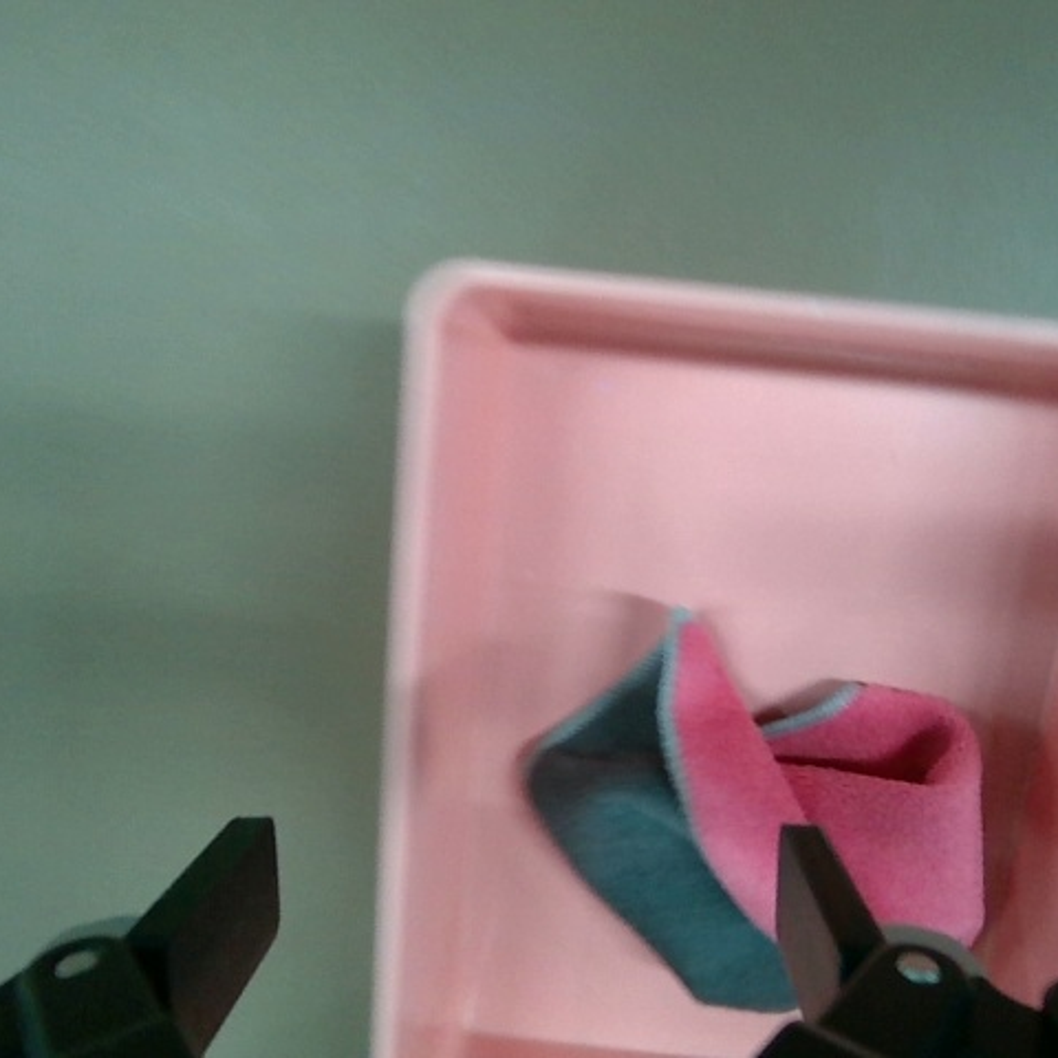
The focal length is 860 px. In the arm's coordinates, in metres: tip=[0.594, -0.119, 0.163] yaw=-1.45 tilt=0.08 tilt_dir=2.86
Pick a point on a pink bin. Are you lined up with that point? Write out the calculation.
Pink bin: pixel (1023, 519)
Spot straight below the gripper: (572, 608)
Error right in the image ≈ 0.167 m
Error up in the image ≈ 0.033 m
Image right, in the arm's axes = (cos(yaw), sin(yaw)) = (cos(-1.45), sin(-1.45)) = (0.121, -0.993)
Image up, in the arm's axes = (-sin(yaw), cos(yaw)) = (0.993, 0.121)
Move = error right × image right + error up × image up = 0.167 × (0.121, -0.993) + 0.033 × (0.993, 0.121) = (0.053, -0.162) m
Target = tip + move = (0.594, -0.119) + (0.053, -0.162) = (0.647, -0.281) m
Length of the move = √(0.053² + (-0.162)²) = 0.170 m
Lined up (within 0.02 m)? 0.170 ≥ 0.02, so no
